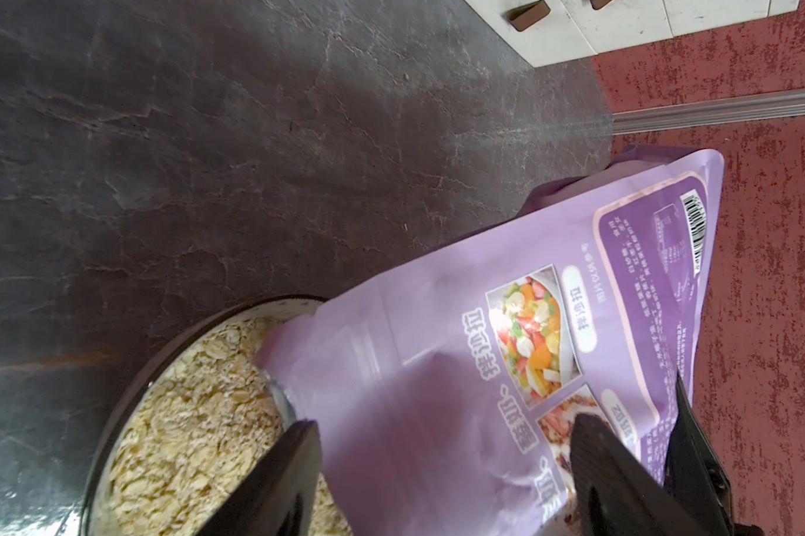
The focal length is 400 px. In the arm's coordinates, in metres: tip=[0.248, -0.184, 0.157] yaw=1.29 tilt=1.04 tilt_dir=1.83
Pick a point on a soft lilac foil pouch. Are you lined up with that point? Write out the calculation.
Soft lilac foil pouch: pixel (409, 366)
Spot straight below the gripper: (361, 405)
Gap right in the picture: about 0.013 m
Gap up in the picture: about 0.008 m
Picture right, in the arm's axes = (cos(yaw), sin(yaw)) = (cos(1.29), sin(1.29)) = (0.277, 0.961)
Picture up, in the arm's axes = (-sin(yaw), cos(yaw)) = (-0.961, 0.277)
Move = gap right * picture right + gap up * picture up = 0.013 * (0.277, 0.961) + 0.008 * (-0.961, 0.277) = (-0.004, 0.015) m
Target = tip + move = (0.248, -0.184) + (-0.004, 0.015) = (0.244, -0.169) m
Length of the move = sqrt((-0.004)^2 + 0.015^2) = 0.016 m
Lined up (within 0.02 m)? 0.016 < 0.02, so yes
